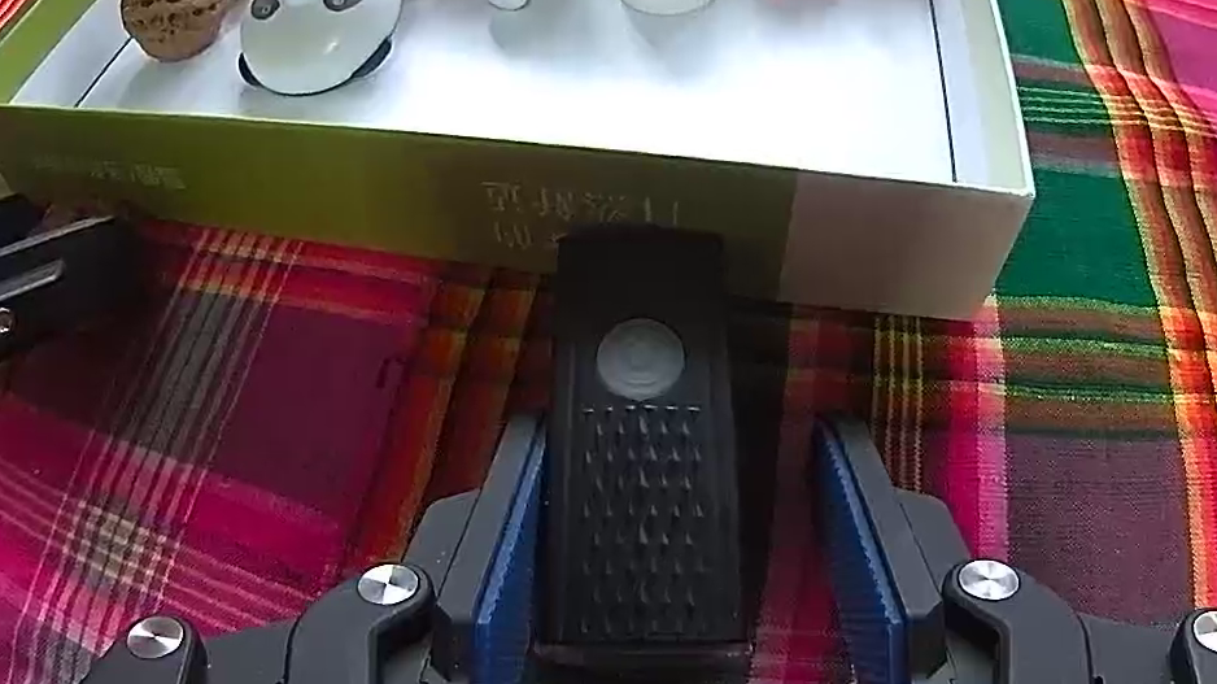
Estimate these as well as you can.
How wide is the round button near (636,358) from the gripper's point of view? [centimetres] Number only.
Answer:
1.3
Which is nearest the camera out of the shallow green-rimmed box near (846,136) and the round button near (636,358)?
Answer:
round button
